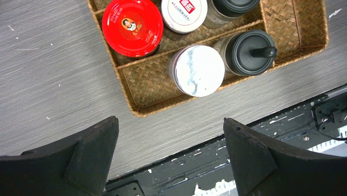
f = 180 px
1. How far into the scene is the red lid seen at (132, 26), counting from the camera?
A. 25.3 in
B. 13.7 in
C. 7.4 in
C
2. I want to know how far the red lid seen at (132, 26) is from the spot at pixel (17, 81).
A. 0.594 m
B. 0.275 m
B
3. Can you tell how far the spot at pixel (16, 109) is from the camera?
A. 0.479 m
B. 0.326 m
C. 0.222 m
B
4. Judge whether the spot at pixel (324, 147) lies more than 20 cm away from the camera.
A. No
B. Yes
B
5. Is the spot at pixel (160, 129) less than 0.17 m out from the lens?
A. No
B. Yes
A
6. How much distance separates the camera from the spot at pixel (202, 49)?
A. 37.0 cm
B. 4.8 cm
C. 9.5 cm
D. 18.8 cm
D
